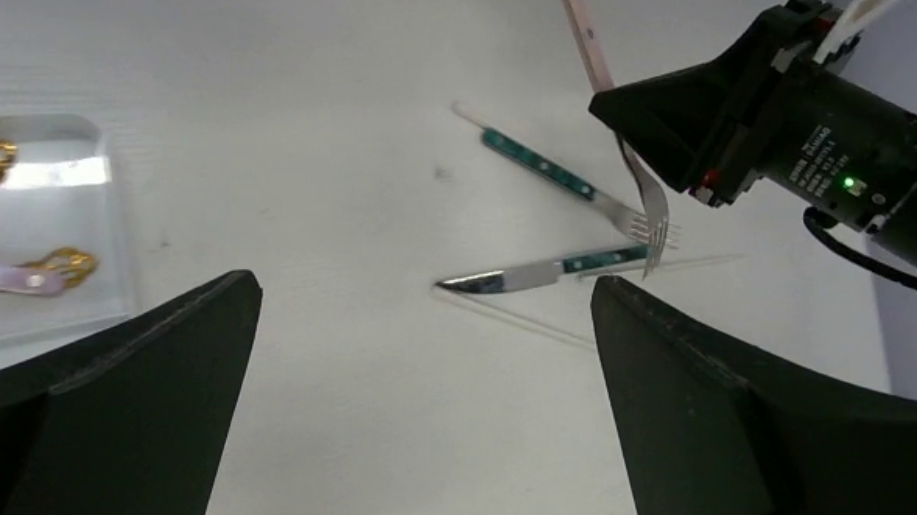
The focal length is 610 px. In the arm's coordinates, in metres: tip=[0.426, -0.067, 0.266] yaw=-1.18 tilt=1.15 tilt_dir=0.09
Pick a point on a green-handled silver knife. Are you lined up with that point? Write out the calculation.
Green-handled silver knife: pixel (536, 277)
Spot straight below the gripper: (209, 307)
Error right in the picture: about 0.244 m
Error up in the picture: about 0.028 m
Picture right, in the arm's axes = (cos(yaw), sin(yaw)) = (cos(-1.18), sin(-1.18)) = (0.381, -0.925)
Picture up, in the arm's axes = (-sin(yaw), cos(yaw)) = (0.925, 0.381)
Move = error right * picture right + error up * picture up = 0.244 * (0.381, -0.925) + 0.028 * (0.925, 0.381) = (0.119, -0.215) m
Target = tip + move = (0.426, -0.067) + (0.119, -0.215) = (0.545, -0.282) m
Distance to move = sqrt(0.119^2 + (-0.215)^2) = 0.246 m
Lined up (within 0.02 m)? 0.246 >= 0.02, so no
